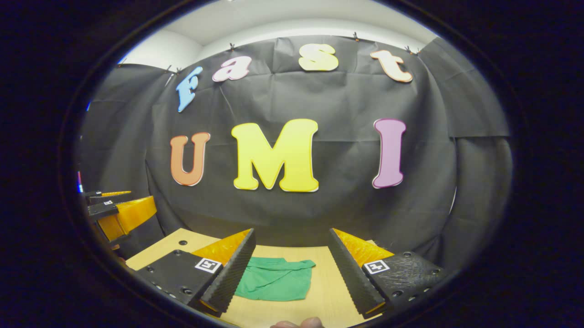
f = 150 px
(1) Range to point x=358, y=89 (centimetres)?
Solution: It's 51 cm away.
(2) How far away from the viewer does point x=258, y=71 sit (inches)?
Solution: 22 in from the camera.
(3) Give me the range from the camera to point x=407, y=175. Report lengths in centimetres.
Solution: It's about 47 cm away.
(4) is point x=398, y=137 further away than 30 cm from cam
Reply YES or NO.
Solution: YES.
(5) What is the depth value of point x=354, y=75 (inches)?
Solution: Point x=354, y=75 sits about 20 in away.
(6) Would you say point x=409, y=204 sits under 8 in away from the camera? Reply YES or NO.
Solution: NO.
